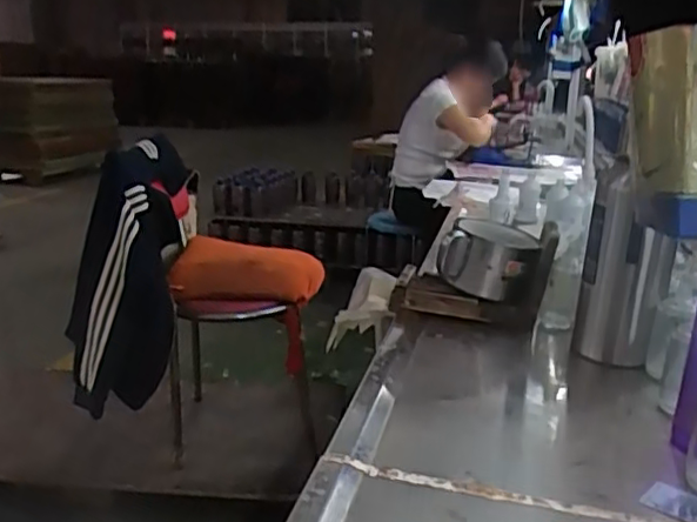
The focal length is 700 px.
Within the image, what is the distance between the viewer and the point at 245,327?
270.5cm

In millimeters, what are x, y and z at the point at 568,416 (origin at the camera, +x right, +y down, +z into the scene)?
(239, 169, 762)

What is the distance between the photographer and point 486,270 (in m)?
1.034

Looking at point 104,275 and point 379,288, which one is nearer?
point 104,275

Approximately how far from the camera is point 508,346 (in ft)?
3.227

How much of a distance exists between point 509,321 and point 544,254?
0.357ft

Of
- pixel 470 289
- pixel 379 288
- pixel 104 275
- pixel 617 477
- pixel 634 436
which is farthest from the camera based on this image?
pixel 379 288

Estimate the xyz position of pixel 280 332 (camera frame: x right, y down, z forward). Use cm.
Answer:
(-26.8, 27.9, 275.4)

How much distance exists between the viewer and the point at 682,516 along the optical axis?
60.9cm

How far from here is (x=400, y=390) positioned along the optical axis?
82.8 centimetres

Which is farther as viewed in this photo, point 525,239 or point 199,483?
point 199,483

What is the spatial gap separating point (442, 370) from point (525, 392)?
0.112 meters

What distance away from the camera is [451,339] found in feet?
3.199

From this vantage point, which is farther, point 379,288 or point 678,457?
point 379,288

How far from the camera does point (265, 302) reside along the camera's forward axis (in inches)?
64.52

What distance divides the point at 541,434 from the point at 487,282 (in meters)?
0.342

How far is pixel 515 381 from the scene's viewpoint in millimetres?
856

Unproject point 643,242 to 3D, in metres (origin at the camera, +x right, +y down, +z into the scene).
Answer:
(0.342, -0.021, 0.812)

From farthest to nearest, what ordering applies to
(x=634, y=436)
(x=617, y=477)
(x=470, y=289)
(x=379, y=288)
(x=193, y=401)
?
(x=379, y=288) → (x=193, y=401) → (x=470, y=289) → (x=634, y=436) → (x=617, y=477)

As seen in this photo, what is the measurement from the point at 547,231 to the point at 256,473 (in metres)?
1.004

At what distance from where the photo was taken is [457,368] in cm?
89.3

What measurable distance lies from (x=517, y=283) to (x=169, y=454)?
1083mm

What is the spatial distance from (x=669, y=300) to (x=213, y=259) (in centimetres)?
117.1
